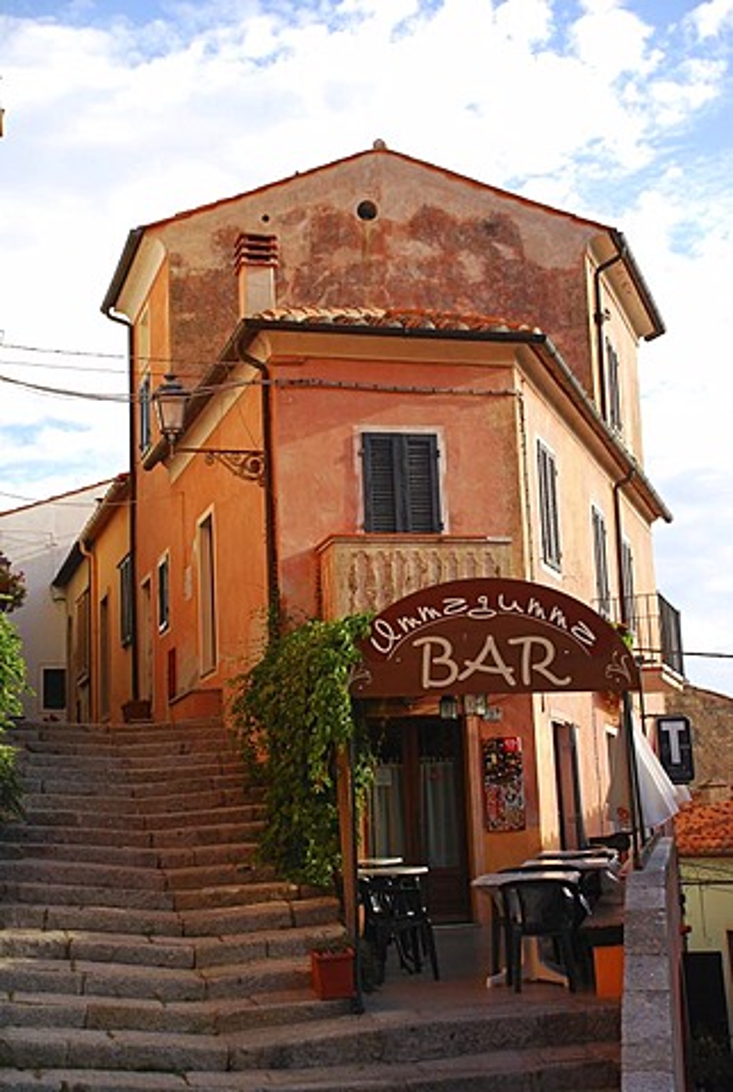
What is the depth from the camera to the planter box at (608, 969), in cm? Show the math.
Opposite edges: (608, 945), (608, 1000)
Actual size parallel to the image plane ≈ 39.9 cm
Size in the image = 1000 − 945 = 55 px
Focal length ≈ 1540 px
Distance from the camera = focal length × actual size / size in the image = 1540 × 39.9 / 55 = 1117.2 cm
